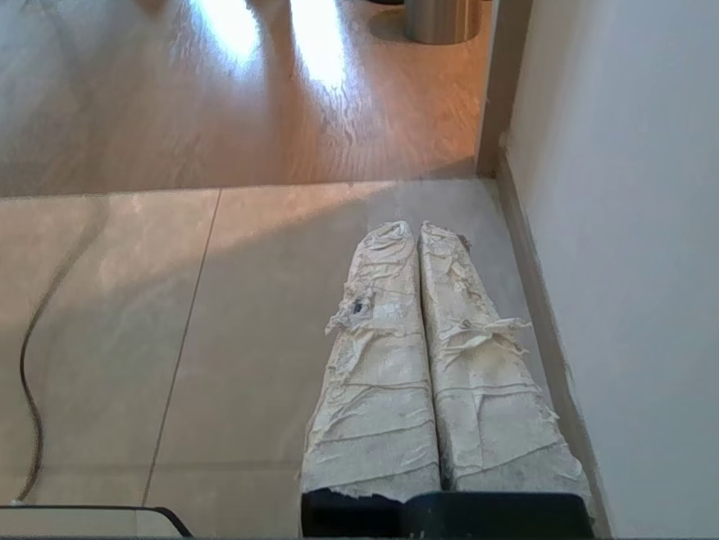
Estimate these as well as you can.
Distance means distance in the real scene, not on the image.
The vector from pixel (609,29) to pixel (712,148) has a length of 0.24m.
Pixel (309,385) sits 0.84m from the camera.
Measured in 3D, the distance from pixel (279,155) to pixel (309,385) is 0.60m.
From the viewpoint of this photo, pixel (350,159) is 1.21m away.
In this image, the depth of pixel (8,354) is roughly 0.91m.
